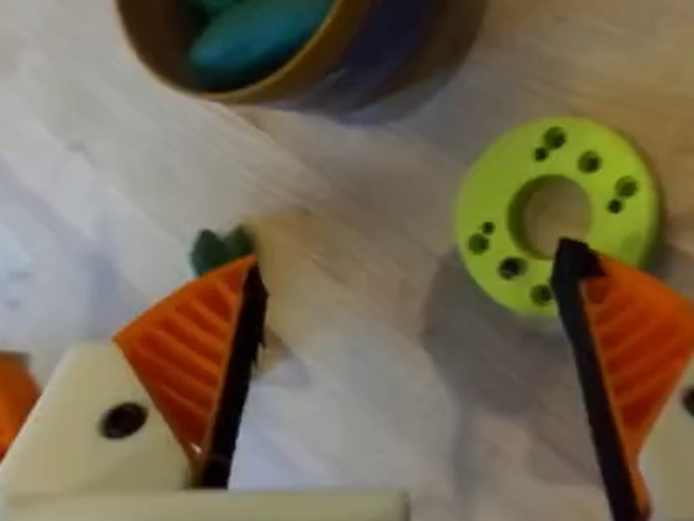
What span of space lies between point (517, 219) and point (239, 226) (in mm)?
179

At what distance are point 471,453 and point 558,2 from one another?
230 mm

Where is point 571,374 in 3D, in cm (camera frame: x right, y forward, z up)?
(10.7, 28.5, -5.5)

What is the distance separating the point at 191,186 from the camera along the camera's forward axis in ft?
1.359

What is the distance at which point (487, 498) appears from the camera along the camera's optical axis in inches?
11.87

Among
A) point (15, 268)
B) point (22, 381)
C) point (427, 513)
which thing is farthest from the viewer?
point (15, 268)

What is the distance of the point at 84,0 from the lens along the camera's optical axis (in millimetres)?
484

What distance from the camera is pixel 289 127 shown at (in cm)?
37.6

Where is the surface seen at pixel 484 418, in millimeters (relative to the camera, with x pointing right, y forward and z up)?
(70, 304, -80)

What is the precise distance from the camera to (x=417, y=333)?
0.324 meters

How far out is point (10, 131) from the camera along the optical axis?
522 mm

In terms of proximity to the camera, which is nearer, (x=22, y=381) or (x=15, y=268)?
(x=22, y=381)

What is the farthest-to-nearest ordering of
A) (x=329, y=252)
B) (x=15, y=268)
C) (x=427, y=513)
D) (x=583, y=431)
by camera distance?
1. (x=15, y=268)
2. (x=329, y=252)
3. (x=427, y=513)
4. (x=583, y=431)

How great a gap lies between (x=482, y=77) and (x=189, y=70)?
0.481 ft

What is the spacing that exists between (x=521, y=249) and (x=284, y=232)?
15.0 centimetres

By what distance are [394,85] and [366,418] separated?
0.181m

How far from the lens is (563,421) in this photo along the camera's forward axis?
0.285 metres

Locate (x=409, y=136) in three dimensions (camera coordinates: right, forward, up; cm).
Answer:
(3.5, 33.4, 6.8)

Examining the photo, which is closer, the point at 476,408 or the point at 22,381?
the point at 22,381

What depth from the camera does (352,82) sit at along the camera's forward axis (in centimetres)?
27.7

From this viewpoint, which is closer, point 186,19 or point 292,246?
point 186,19

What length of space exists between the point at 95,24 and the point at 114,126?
8.5 cm

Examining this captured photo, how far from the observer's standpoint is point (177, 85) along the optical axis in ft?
0.936
